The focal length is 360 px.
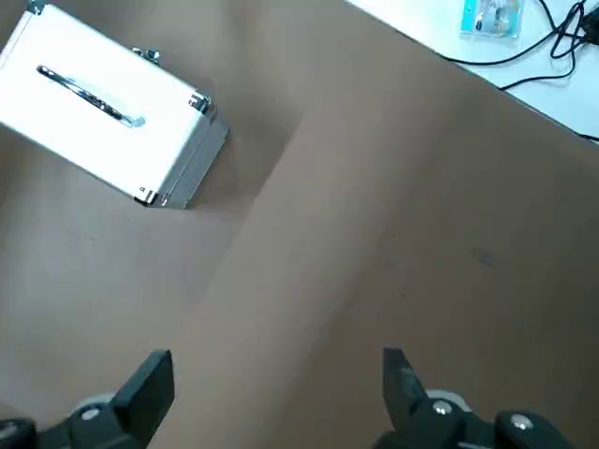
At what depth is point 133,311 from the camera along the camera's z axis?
599 mm

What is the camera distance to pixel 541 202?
61.4 cm

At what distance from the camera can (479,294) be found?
0.615 m

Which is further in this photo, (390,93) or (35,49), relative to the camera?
(390,93)

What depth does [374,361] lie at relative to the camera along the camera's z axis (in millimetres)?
613

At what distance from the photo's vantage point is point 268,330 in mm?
606

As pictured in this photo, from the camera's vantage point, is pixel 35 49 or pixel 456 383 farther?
pixel 456 383

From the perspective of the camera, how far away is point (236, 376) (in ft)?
1.991

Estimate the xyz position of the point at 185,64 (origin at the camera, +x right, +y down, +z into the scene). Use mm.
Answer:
(-189, -267, 592)

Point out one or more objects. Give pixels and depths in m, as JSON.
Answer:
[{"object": "kit", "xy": [112, 104], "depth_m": 0.432}]

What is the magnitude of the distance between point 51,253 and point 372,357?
562 mm

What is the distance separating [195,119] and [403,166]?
34.5 cm

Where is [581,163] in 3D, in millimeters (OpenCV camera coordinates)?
(480, -108, 614)

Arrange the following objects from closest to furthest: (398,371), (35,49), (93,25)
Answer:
1. (398,371)
2. (35,49)
3. (93,25)

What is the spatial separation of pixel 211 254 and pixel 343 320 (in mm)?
245

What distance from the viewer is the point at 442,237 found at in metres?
0.611

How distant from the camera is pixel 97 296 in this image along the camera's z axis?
1.957 ft

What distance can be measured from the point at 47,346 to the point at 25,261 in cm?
14.6
